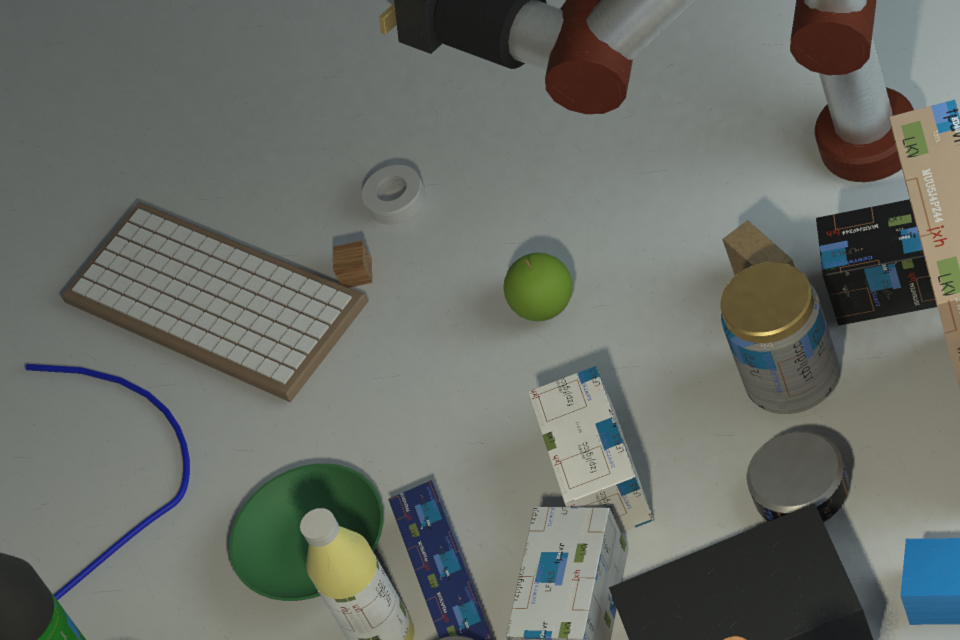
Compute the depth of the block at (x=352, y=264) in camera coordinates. 2.86m.
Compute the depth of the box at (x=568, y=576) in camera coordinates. 2.53m.
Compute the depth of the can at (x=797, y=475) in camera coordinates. 2.57m.
